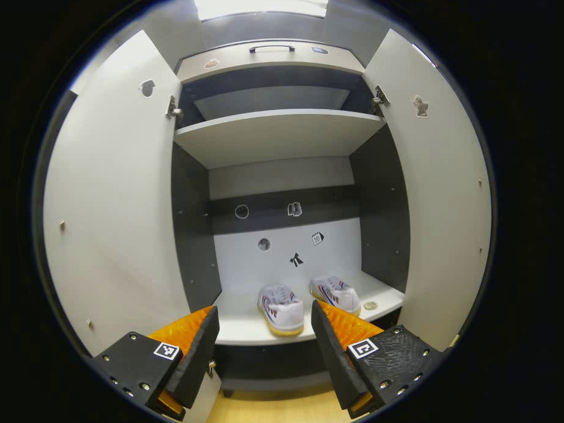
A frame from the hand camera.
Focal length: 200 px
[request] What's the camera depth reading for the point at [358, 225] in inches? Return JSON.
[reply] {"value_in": 24.3}
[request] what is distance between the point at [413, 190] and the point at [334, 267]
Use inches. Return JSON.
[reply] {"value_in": 14.9}
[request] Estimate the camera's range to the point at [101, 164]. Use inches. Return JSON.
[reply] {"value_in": 5.9}
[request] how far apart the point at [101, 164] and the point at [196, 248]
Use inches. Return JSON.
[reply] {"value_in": 12.5}
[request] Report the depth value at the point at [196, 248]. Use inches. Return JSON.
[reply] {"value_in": 16.5}
